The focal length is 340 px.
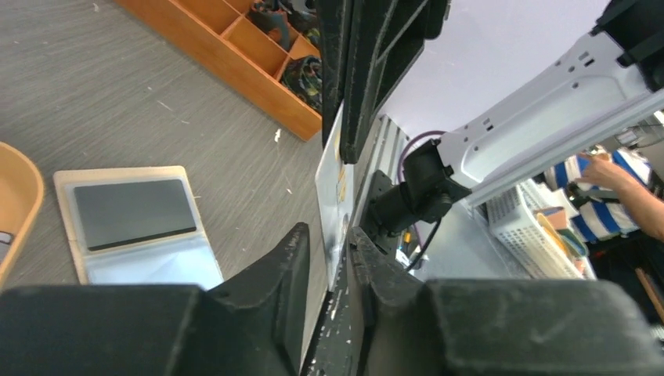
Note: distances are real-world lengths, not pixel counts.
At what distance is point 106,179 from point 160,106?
11.6 cm

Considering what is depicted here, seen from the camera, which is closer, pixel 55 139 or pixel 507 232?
pixel 55 139

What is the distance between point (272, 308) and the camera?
0.243 feet

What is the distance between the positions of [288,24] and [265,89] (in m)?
0.16

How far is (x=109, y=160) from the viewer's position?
0.975ft

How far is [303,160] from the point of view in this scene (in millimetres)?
483

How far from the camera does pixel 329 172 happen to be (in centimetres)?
12.1

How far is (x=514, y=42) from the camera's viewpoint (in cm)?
61.2

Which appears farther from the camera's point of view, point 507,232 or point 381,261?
point 507,232

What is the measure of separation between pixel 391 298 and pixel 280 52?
19.55 inches

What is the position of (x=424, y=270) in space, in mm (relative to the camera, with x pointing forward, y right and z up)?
(539, 148, -128)

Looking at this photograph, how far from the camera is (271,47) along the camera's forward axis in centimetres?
49.2

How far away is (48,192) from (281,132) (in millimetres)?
280

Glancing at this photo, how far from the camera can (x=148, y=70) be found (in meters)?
0.38

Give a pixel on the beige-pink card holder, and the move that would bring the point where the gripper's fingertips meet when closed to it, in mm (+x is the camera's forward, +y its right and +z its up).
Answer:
(134,222), offset (127, -160, -9)

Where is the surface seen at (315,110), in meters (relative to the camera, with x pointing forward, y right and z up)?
(0.477, -0.023, 0.112)

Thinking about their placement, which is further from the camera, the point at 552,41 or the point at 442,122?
the point at 442,122

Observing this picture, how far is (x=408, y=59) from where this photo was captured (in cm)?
16.2
